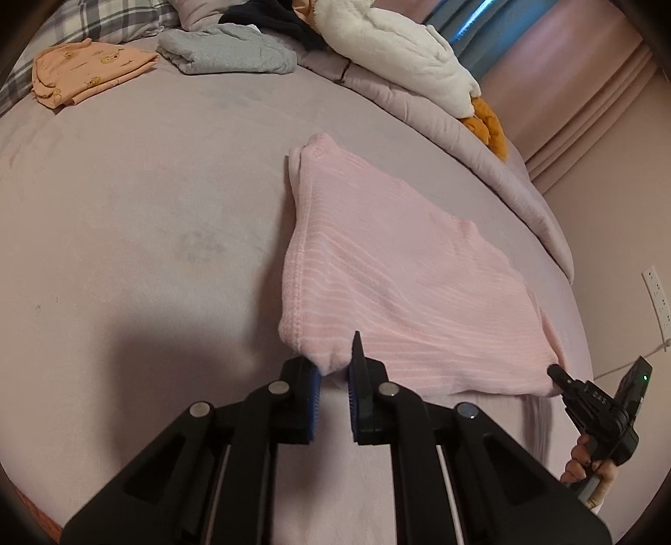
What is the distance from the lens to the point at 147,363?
0.102 metres

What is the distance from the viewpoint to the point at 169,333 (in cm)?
11.6

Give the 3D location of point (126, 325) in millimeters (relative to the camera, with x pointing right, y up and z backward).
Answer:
(-116, -28, -104)

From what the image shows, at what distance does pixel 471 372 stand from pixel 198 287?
21.0cm

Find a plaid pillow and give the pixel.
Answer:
[109,21]

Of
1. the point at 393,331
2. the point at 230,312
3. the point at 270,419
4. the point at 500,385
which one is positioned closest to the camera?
the point at 270,419

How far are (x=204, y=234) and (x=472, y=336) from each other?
23.4 centimetres

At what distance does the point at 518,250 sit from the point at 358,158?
43.5cm

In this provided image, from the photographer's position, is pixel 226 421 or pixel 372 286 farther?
pixel 372 286

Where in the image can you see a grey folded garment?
(228,55)

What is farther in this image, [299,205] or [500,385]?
[500,385]

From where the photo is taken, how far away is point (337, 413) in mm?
137

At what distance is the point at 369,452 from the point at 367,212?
0.177 meters

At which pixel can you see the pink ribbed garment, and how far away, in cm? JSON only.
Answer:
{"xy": [402, 285], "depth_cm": 18.5}

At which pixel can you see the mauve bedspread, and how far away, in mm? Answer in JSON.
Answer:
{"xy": [139, 234], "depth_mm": 130}

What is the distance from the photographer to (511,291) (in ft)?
0.957

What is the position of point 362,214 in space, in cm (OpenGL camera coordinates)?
(2.1, 4.7, -19.8)

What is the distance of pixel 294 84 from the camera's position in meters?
0.355

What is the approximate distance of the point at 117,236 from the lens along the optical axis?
0.394 feet

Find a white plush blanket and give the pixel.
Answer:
(402,45)

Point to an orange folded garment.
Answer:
(90, 69)

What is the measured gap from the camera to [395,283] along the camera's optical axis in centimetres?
17.9

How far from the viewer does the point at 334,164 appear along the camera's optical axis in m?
0.224
